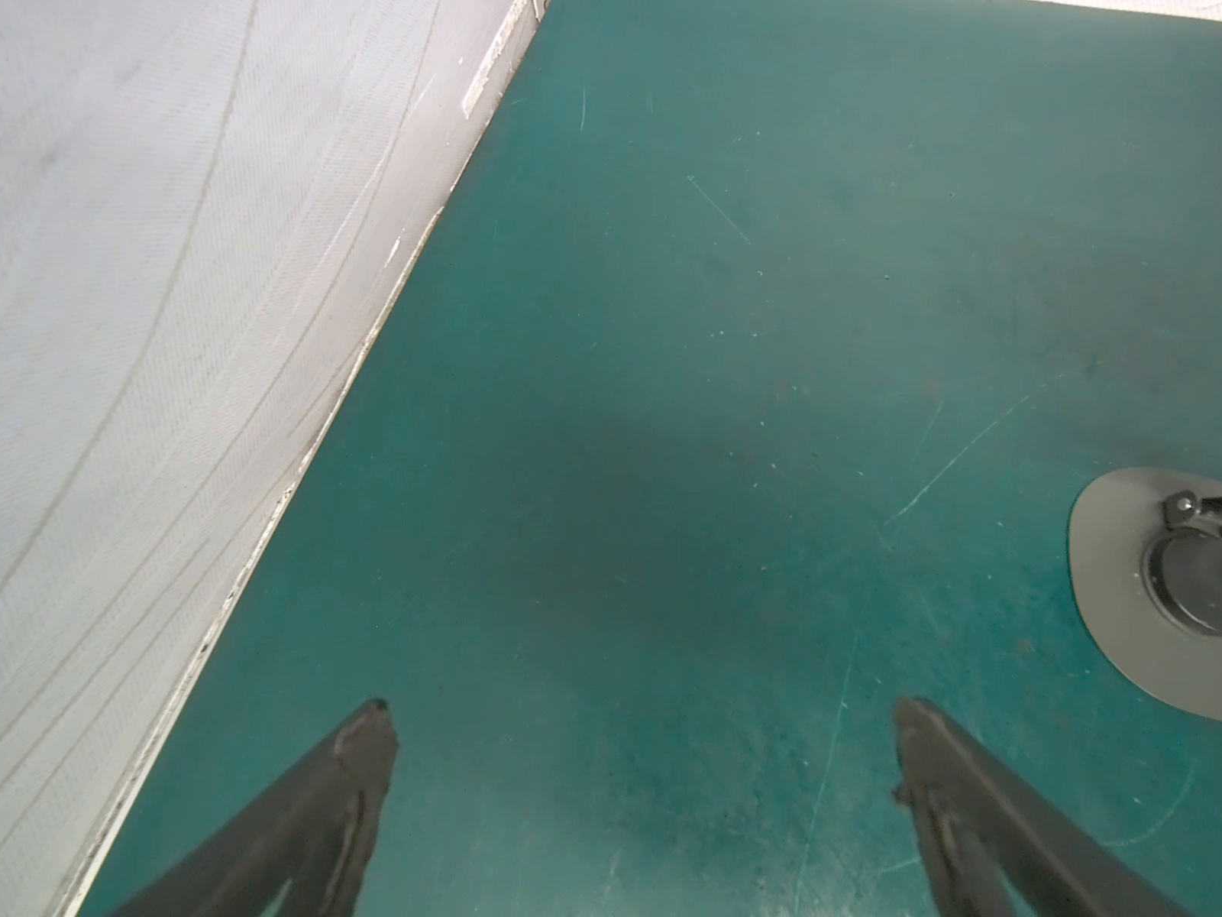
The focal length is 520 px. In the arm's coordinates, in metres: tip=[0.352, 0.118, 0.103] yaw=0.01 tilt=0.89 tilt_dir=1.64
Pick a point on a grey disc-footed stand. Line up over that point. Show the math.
Grey disc-footed stand: at (1209, 571)
Where the gripper would land: (662, 720)
Offset right in the picture ≈ 0.197 m
Offset up in the picture ≈ 0.043 m
Picture right, in the arm's axes = (cos(yaw), sin(yaw)) = (cos(0.01), sin(0.01)) = (1.000, 0.010)
Picture up, in the arm's axes = (-sin(yaw), cos(yaw)) = (-0.010, 1.000)
Move = offset right × picture right + offset up × picture up = 0.197 × (1.000, 0.010) + 0.043 × (-0.010, 1.000) = (0.197, 0.045) m
Target = tip + move = (0.352, 0.118) + (0.197, 0.045) = (0.549, 0.163) m
Length of the move = √(0.197² + 0.045²) = 0.202 m
Lined up to begin with (within 0.02 m)? 0.202 ≥ 0.02, so no
